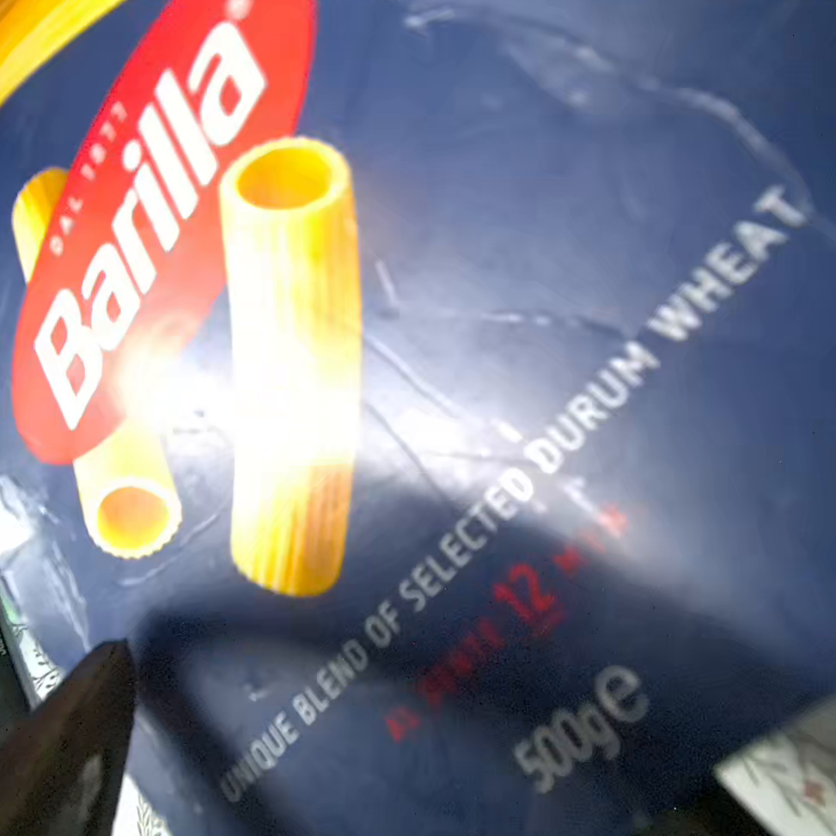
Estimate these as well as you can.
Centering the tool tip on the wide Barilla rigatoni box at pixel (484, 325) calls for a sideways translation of 1.5cm right.
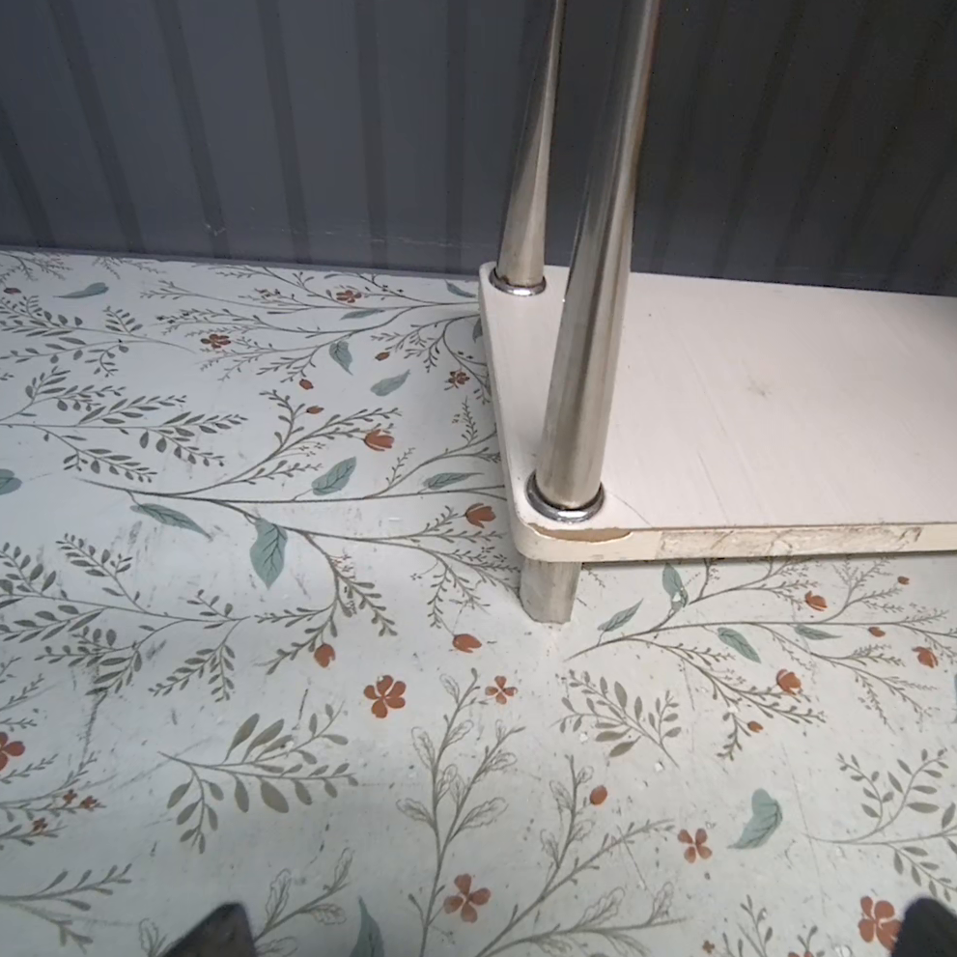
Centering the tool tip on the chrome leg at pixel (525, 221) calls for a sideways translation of 2.0cm left.
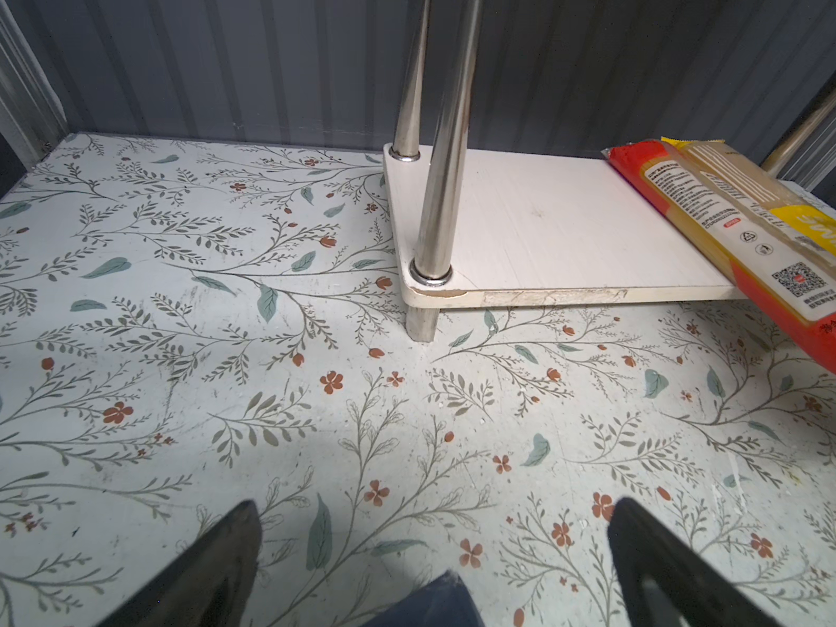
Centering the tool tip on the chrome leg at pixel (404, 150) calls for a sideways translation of 2.4cm left.
